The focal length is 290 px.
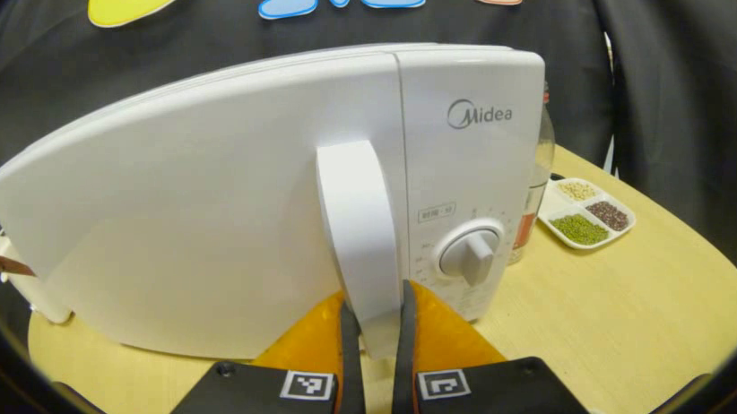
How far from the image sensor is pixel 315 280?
149mm

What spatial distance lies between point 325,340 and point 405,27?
645mm

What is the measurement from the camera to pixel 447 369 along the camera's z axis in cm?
8.2

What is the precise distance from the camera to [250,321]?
16.7 centimetres

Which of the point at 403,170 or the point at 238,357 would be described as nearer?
the point at 403,170

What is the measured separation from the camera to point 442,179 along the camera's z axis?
129 mm

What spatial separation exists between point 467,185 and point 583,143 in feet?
2.814

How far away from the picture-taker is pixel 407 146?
11.8cm

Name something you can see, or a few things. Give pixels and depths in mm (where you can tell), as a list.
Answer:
- small divided dish [585,215]: 325 mm
- microwave oven [234,204]: 121 mm
- table [637,321]

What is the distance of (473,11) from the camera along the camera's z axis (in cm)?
49.8

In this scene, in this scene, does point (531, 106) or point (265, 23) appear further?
point (265, 23)

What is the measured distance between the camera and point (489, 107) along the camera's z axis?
112mm

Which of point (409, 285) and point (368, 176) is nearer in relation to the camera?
point (368, 176)

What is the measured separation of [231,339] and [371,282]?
0.155m

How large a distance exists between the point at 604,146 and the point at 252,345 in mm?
1051

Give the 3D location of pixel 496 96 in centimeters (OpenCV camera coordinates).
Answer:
(5.7, -5.5, 11.0)

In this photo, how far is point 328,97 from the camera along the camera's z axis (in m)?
0.102

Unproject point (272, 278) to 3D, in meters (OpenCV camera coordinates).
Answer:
(-0.052, 0.045, 0.146)
